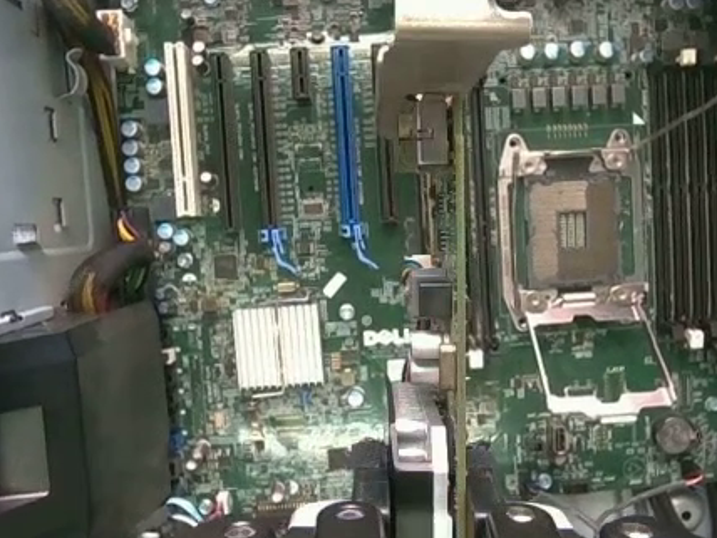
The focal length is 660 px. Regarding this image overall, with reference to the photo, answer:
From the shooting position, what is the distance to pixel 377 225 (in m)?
0.34

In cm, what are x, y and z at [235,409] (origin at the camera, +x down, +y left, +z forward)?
(7.4, 6.4, 35.1)

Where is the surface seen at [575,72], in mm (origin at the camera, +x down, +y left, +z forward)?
(-102, -113, 338)

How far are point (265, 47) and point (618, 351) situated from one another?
0.24 meters

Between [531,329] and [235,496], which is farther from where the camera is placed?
[235,496]

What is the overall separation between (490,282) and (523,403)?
68 millimetres

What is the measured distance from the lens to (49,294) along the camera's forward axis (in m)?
0.27

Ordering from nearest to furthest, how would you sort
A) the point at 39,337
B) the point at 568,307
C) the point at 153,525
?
1. the point at 39,337
2. the point at 153,525
3. the point at 568,307

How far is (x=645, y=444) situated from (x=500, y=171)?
0.17 metres

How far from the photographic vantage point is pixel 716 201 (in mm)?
340

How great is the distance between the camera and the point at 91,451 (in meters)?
0.24

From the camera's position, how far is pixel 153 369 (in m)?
0.32

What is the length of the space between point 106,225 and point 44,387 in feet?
0.42

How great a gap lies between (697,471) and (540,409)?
0.09 m

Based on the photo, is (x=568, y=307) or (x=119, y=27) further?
(x=568, y=307)

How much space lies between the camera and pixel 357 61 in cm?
33.8

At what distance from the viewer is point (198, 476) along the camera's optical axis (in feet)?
1.16

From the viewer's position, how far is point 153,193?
342mm

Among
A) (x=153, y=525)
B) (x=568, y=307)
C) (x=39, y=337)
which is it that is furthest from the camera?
(x=568, y=307)

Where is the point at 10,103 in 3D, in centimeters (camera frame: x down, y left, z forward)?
(-6.3, 13.1, 25.2)

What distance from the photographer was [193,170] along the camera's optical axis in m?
0.33

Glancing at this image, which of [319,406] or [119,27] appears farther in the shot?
[319,406]

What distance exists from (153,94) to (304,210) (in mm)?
95
